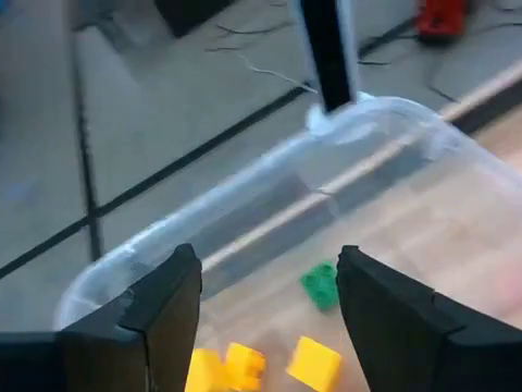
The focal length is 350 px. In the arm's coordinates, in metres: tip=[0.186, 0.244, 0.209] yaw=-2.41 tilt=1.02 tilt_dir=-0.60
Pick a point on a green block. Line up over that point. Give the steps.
Green block: at (318, 281)
Where the gripper would land: (350, 377)
Offset right in the picture ≈ -0.013 m
Offset up in the picture ≈ 0.076 m
Picture right, in the arm's axes = (cos(yaw), sin(yaw)) = (cos(-2.41), sin(-2.41)) = (-0.744, -0.668)
Picture up, in the arm's axes = (-sin(yaw), cos(yaw)) = (0.668, -0.744)
Move = offset right * picture right + offset up * picture up = -0.013 * (-0.744, -0.668) + 0.076 * (0.668, -0.744) = (0.060, -0.048) m
New position = tip + move = (0.186, 0.244) + (0.060, -0.048) = (0.246, 0.196) m
Distance to move = sqrt(0.060^2 + (-0.048)^2) = 0.077 m
Lined up before moving (within 0.02 m)? 0.077 >= 0.02, so no
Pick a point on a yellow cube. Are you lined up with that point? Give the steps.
Yellow cube: at (315, 365)
Where the gripper would land: (350, 377)
Offset right in the picture ≈ -0.021 m
Offset up in the picture ≈ 0.005 m
Picture right, in the arm's axes = (cos(yaw), sin(yaw)) = (cos(-2.41), sin(-2.41)) = (-0.744, -0.668)
Picture up, in the arm's axes = (-sin(yaw), cos(yaw)) = (0.668, -0.744)
Move = offset right * picture right + offset up * picture up = -0.021 * (-0.744, -0.668) + 0.005 * (0.668, -0.744) = (0.019, 0.010) m
New position = tip + move = (0.186, 0.244) + (0.019, 0.010) = (0.205, 0.254) m
Distance to move = sqrt(0.019^2 + 0.010^2) = 0.021 m
Lined up (within 0.02 m)? 0.021 >= 0.02, so no
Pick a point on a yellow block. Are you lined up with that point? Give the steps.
Yellow block: at (246, 363)
Where the gripper would land: (350, 377)
Offset right in the picture ≈ -0.079 m
Offset up in the picture ≈ 0.012 m
Picture right, in the arm's axes = (cos(yaw), sin(yaw)) = (cos(-2.41), sin(-2.41)) = (-0.744, -0.668)
Picture up, in the arm's axes = (-sin(yaw), cos(yaw)) = (0.668, -0.744)
Move = offset right * picture right + offset up * picture up = -0.079 * (-0.744, -0.668) + 0.012 * (0.668, -0.744) = (0.067, 0.044) m
New position = tip + move = (0.186, 0.244) + (0.067, 0.044) = (0.253, 0.288) m
Distance to move = sqrt(0.067^2 + 0.044^2) = 0.080 m
Lined up (within 0.02 m)? 0.080 >= 0.02, so no
